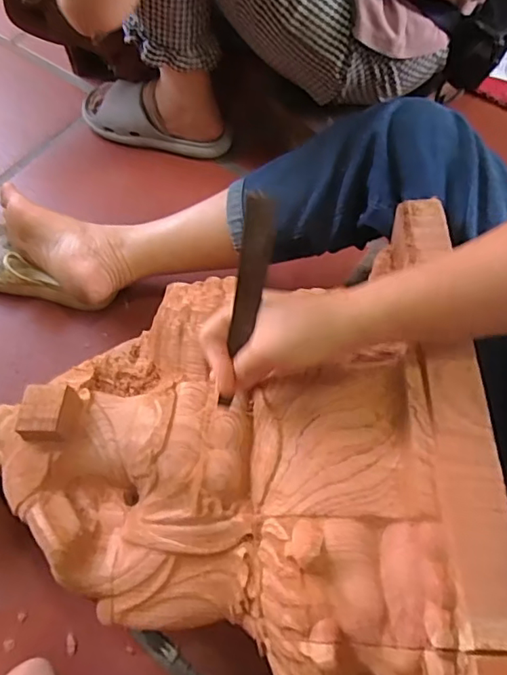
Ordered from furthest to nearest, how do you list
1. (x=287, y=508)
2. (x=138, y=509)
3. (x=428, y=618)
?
(x=138, y=509)
(x=287, y=508)
(x=428, y=618)

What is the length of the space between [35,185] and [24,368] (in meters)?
0.31

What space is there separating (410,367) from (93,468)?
267 millimetres

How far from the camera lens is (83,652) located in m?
0.51

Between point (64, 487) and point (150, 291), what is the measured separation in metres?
0.29

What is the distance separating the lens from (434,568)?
34.3 cm

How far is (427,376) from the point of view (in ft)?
1.29

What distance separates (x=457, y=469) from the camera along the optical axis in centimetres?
36.2

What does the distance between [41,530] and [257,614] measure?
0.562 ft

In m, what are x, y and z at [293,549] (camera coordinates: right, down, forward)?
(0.025, 0.138, 0.374)

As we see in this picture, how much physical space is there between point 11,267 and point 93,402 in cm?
25.8

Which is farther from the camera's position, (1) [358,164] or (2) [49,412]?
(1) [358,164]

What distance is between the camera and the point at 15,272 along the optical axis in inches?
24.36

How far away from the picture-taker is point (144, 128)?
759 mm

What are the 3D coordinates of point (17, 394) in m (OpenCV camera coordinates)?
(-0.274, 0.065, 0.616)

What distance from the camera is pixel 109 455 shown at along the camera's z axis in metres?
0.45

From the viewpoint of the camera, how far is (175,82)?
672mm

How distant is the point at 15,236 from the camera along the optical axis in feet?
2.06

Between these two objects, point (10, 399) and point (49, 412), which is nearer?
point (49, 412)

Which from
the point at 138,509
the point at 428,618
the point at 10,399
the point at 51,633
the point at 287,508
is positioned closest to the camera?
the point at 428,618

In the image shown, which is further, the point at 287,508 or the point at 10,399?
the point at 10,399

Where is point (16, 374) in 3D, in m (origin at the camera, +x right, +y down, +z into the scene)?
(-0.281, 0.043, 0.625)

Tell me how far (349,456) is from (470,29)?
1.678 feet
